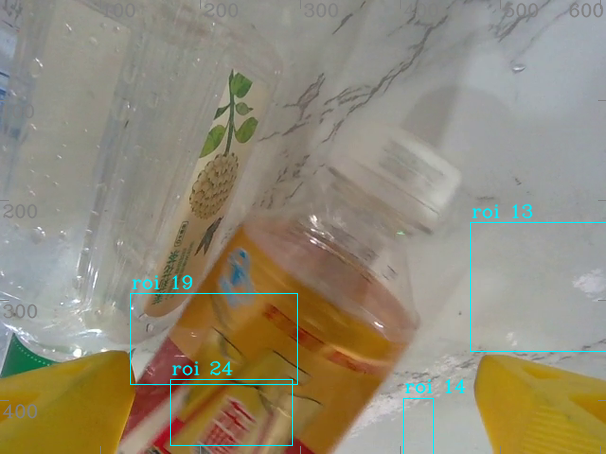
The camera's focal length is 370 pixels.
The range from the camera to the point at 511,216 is 0.12 m.
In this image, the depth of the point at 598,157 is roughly 0.11 m.
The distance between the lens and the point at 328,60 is 0.13 m.
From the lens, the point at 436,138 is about 0.12 m away.
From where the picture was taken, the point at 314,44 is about 0.13 m away.
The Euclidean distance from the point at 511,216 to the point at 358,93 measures 0.07 m.
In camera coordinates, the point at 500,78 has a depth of 0.12 m.
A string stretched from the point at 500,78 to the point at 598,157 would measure 0.04 m.
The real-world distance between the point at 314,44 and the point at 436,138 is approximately 0.05 m.
